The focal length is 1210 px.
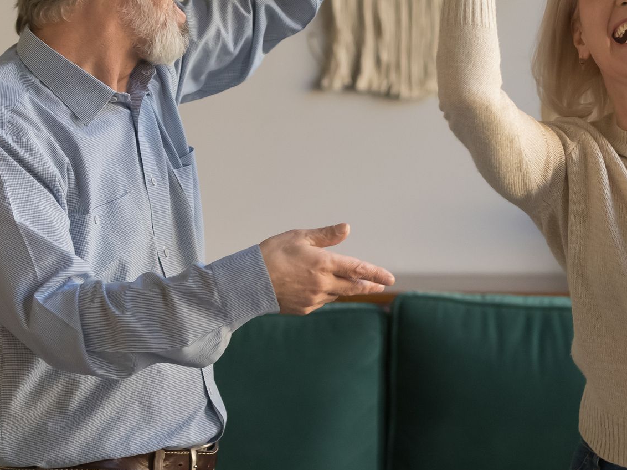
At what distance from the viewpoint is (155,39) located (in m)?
1.41

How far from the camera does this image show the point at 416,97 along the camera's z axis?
120 inches

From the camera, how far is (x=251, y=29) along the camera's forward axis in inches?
65.4

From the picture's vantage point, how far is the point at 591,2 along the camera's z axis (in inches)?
55.0

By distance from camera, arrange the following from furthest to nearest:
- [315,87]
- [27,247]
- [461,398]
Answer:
[315,87], [461,398], [27,247]

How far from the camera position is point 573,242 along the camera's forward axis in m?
1.38

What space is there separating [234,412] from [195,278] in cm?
147

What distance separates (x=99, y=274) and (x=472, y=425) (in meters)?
1.39

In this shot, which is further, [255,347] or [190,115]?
[190,115]

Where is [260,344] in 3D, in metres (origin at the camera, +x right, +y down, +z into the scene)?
(-0.11, 0.24, 2.65)

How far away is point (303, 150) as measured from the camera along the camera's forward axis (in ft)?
10.2

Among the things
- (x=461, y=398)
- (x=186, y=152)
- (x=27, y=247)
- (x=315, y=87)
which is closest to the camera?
(x=27, y=247)

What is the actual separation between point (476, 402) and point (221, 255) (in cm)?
93

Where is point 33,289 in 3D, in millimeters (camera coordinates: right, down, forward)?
(-274, 53, 1210)

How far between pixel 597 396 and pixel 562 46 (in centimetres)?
44

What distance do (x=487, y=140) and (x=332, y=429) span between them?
4.52ft

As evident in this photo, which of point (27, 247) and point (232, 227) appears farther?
point (232, 227)

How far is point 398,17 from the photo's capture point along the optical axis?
3.04 m

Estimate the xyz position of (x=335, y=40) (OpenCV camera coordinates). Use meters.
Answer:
(0.06, -0.49, 3.06)

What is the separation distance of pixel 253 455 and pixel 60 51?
4.50 ft

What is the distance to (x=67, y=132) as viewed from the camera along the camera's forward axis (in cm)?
133

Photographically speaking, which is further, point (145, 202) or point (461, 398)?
point (461, 398)

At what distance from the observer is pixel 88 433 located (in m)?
1.34
